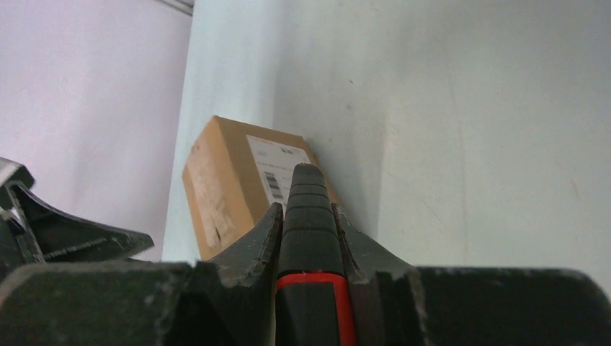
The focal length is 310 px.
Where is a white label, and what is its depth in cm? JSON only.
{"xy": [277, 156], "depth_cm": 31.3}
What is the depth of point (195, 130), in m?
0.662
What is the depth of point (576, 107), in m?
0.195
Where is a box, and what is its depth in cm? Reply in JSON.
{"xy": [245, 156], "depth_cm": 28.8}
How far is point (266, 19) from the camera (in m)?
0.502
